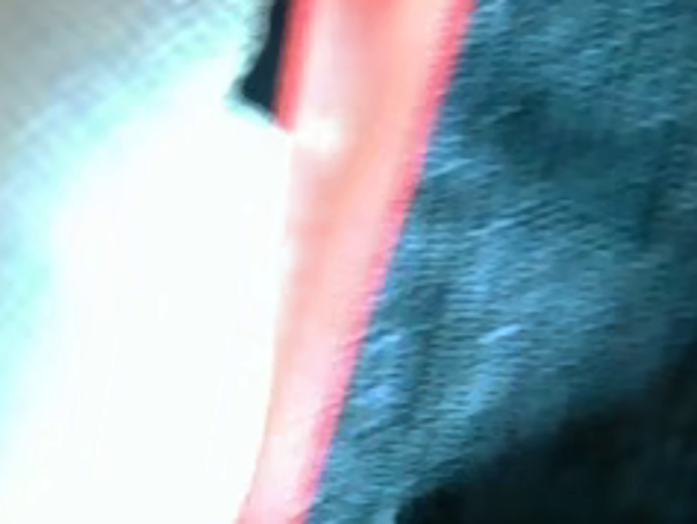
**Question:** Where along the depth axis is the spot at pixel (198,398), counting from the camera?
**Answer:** Roughly 0.165 meters

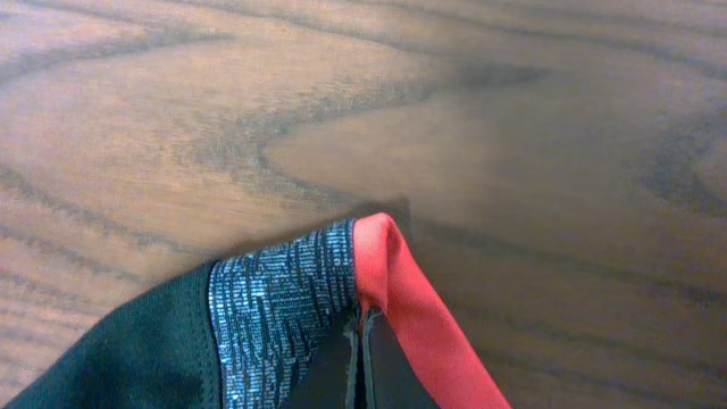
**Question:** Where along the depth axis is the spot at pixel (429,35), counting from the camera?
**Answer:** Roughly 0.128 meters

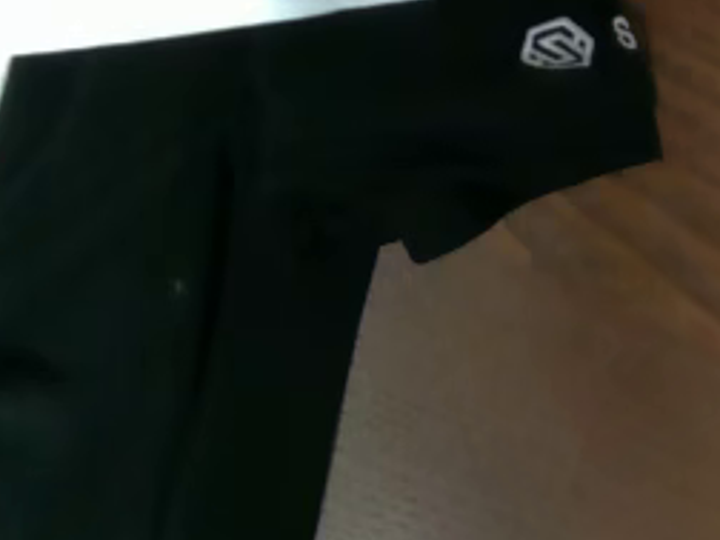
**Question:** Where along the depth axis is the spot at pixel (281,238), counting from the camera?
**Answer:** Roughly 0.243 meters

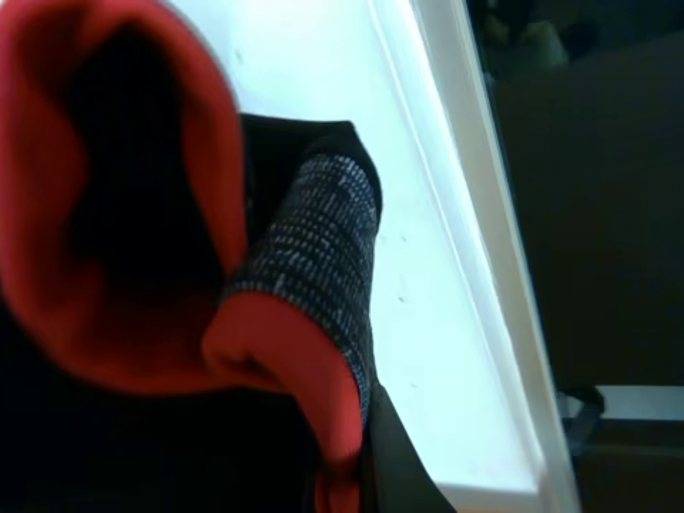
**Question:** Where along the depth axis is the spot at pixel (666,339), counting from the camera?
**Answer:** Roughly 0.590 meters

